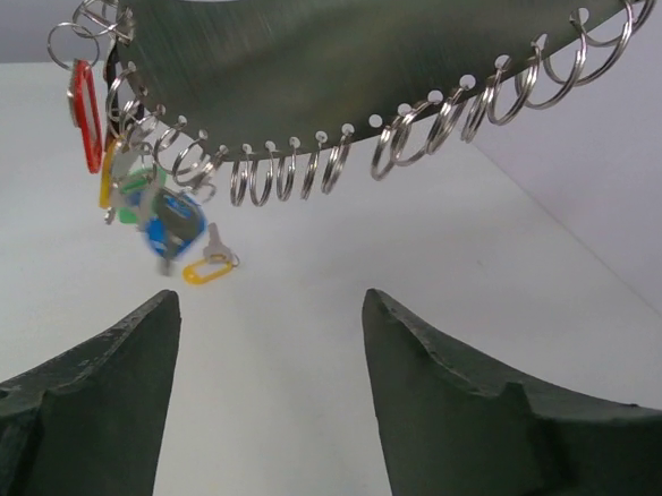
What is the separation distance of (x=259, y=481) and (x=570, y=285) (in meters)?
0.422

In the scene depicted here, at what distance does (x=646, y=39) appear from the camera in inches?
21.47

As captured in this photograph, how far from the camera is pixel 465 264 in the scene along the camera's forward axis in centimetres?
55.0

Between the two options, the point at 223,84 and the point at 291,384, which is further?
the point at 291,384

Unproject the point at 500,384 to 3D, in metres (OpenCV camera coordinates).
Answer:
(0.028, 0.023, 0.085)

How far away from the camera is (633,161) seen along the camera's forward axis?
581mm

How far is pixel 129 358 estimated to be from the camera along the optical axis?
0.091 m

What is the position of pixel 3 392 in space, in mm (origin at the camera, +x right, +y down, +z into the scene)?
(-52, 23, 72)

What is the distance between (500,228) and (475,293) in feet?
0.431

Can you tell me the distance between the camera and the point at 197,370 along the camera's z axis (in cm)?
36.3

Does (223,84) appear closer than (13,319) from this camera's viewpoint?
Yes

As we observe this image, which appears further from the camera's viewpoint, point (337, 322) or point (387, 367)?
point (337, 322)

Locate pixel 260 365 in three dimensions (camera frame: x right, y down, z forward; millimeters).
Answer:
(-57, 93, 384)

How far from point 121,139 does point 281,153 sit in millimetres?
64

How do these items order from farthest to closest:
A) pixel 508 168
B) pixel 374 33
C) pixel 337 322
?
pixel 508 168 → pixel 337 322 → pixel 374 33

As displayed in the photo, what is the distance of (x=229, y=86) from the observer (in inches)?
6.21

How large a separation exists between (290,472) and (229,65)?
0.281m

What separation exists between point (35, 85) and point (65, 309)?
32.3 centimetres

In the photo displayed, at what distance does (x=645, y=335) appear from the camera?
55.9 cm

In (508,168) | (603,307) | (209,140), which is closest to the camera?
(209,140)

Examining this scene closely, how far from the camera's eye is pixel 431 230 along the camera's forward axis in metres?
0.571

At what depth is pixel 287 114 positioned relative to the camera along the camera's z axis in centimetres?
15.8

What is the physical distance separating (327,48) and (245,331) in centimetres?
29.5
